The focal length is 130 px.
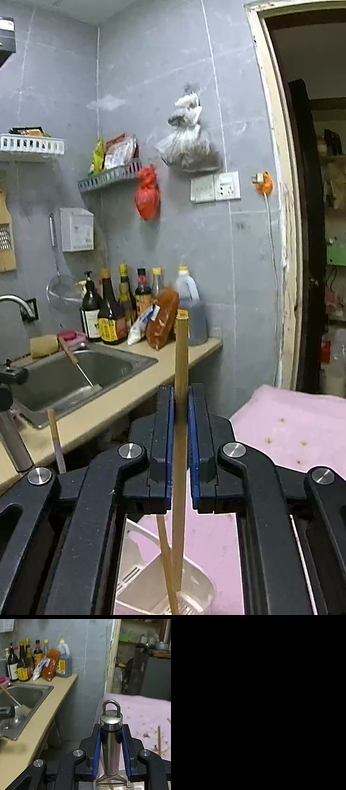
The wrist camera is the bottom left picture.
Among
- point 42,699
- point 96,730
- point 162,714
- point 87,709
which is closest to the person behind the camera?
point 96,730

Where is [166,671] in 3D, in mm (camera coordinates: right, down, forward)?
(810, -331, 1120)

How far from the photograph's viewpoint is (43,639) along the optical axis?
2.708 ft

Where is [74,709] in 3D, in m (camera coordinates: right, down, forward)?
(-0.091, 0.044, 1.102)

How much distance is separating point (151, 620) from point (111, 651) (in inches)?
58.62

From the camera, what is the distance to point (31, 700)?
0.758 meters

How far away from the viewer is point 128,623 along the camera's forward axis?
1721mm

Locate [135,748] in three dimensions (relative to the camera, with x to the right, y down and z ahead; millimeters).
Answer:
(34, 32, 85)

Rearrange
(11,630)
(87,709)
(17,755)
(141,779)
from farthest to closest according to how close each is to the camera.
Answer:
(87,709)
(11,630)
(17,755)
(141,779)

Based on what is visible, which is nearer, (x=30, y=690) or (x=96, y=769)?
(x=96, y=769)

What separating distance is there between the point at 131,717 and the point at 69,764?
51.1 centimetres

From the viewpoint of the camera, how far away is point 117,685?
1837 millimetres

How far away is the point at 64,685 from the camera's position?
77.0 centimetres

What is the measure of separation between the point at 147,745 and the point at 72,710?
2.553ft

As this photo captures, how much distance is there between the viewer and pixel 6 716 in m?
0.279

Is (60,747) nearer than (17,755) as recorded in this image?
No

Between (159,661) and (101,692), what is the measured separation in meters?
0.683

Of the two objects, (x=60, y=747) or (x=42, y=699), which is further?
(x=60, y=747)

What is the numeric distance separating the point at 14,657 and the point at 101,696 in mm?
702

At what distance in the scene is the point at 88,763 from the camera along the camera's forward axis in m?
0.080

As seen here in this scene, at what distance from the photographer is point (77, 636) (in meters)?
0.781

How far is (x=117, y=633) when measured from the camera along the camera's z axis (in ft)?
2.434

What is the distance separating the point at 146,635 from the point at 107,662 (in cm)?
148.1
